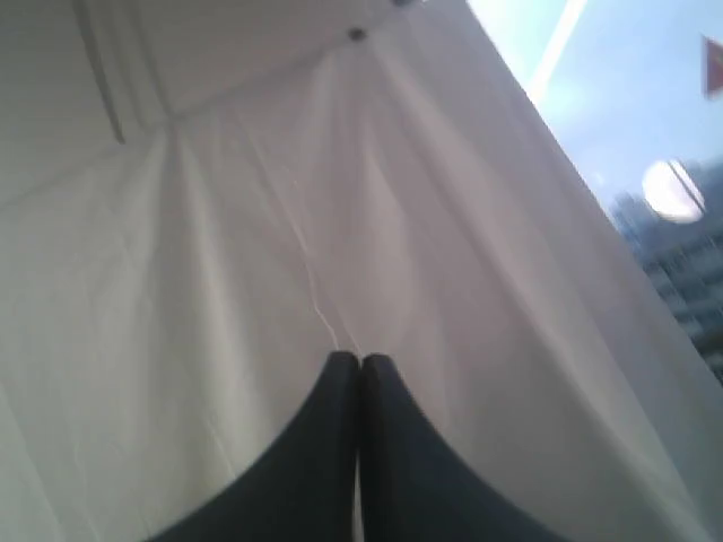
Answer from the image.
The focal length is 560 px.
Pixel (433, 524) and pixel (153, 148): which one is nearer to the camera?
pixel (433, 524)
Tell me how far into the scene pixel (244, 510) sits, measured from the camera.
about 6.3cm
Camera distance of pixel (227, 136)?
about 49.3cm
